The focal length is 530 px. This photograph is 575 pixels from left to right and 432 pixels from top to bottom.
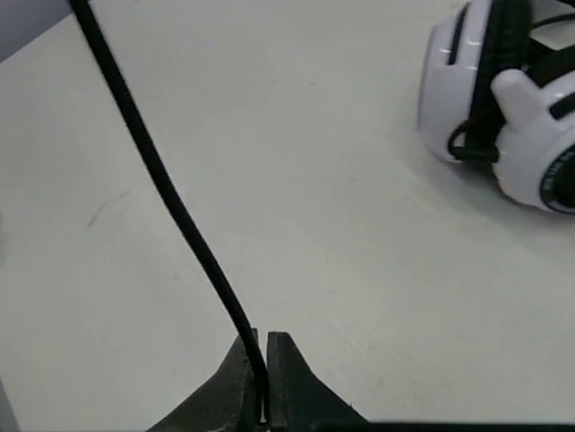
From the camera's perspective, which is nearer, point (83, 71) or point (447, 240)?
point (447, 240)

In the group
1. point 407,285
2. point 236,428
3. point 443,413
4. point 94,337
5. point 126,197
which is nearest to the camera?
point 236,428

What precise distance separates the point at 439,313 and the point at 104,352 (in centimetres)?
22.3

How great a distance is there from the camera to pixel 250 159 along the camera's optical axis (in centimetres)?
41.4

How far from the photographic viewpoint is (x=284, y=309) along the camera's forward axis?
34.4cm

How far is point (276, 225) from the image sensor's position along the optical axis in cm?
37.8

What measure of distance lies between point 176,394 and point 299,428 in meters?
0.275

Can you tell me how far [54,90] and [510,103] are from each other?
418 millimetres

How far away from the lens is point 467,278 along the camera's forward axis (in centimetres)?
32.7

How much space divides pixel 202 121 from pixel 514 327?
285 mm

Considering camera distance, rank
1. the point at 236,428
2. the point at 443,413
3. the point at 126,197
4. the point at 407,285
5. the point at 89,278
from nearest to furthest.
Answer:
the point at 236,428, the point at 443,413, the point at 407,285, the point at 89,278, the point at 126,197

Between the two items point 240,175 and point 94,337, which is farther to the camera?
point 240,175

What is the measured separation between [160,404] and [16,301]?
154mm

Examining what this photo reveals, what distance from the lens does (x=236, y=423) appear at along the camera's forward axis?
0.082 metres

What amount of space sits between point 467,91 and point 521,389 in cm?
16.5

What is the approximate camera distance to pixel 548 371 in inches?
11.40

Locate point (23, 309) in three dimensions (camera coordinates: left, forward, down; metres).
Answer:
(0.201, 0.391, 0.071)

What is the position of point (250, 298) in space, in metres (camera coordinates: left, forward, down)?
(0.025, 0.353, 0.055)

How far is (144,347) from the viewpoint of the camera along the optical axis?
0.353 metres

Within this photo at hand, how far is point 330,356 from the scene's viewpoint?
321 millimetres

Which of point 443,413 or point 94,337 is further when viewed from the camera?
point 94,337

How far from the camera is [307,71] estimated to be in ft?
1.471

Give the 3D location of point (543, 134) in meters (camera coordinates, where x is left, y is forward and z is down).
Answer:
(-0.130, 0.278, -0.041)
